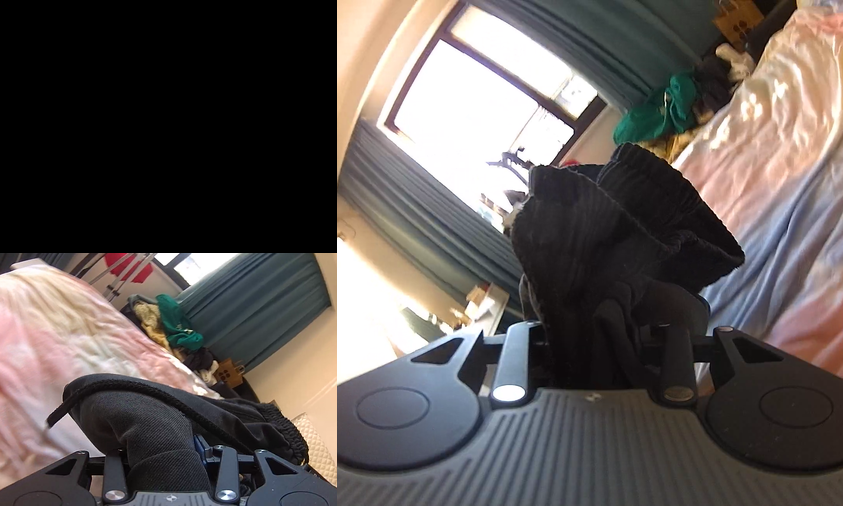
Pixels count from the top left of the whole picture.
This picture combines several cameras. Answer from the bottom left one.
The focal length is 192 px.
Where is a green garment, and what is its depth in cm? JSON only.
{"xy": [180, 323], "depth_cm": 165.3}
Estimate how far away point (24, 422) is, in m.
0.20
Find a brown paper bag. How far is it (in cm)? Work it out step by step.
Location: (231, 374)
Edges: (218, 362), (236, 386)
Apparent size = √((236 - 218)² + (386 - 362)²) = 30 px
Actual size ≈ 31.6 cm
Distance from the camera = focal length × actual size / apparent size = 192 × 31.6 / 30 = 202.2 cm
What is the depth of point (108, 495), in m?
0.06
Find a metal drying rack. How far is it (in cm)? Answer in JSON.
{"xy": [129, 270], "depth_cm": 105.8}
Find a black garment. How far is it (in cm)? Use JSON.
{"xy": [149, 417], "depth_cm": 10.0}
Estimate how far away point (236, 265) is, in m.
1.41
